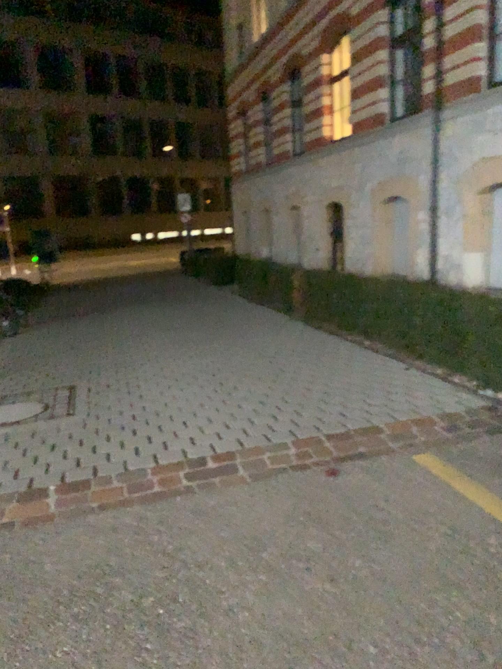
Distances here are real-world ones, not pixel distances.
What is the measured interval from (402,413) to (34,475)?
8.78 feet

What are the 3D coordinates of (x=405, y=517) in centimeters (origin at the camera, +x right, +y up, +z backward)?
(80, -98, -281)

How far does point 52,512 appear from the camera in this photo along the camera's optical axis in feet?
10.4

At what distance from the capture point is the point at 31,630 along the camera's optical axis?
2213 mm

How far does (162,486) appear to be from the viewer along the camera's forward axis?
3383mm

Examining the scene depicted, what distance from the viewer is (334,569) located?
243 cm

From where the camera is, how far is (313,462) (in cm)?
354

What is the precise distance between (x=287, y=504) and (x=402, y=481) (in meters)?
0.71

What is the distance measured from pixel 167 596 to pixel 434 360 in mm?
3442

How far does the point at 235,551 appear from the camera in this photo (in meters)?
2.62

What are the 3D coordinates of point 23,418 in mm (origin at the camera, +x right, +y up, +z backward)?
(-1957, -787, -4727)

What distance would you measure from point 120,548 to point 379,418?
217cm

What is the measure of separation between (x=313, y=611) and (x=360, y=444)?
1657mm

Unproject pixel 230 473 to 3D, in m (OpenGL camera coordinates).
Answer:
(-0.13, -0.93, -3.50)

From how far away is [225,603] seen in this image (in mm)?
2264

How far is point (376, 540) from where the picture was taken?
103 inches

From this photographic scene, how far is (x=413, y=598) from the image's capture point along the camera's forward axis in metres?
2.21
